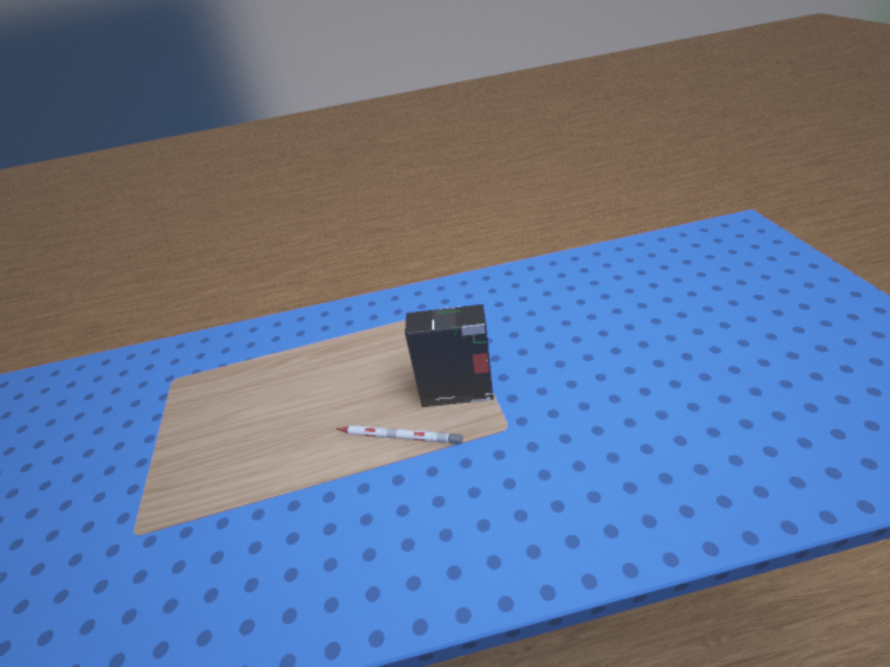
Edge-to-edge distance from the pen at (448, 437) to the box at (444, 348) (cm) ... 3.8
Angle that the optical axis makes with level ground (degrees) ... 39
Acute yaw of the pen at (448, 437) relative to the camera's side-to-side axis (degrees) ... 12
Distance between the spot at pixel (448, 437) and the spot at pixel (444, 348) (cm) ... 9.3
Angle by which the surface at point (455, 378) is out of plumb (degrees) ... 0
